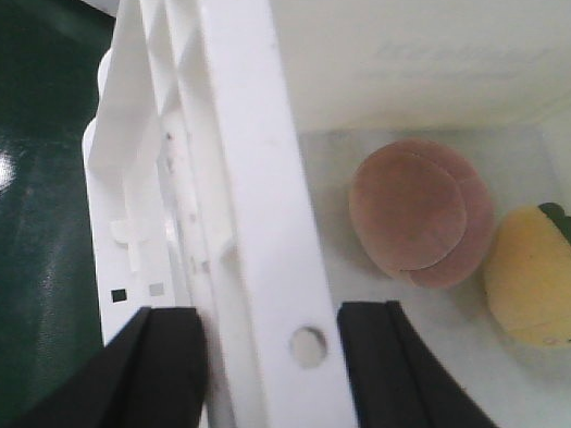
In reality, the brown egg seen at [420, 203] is 9 centimeters wide.
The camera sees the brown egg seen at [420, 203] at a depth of 33 centimeters.
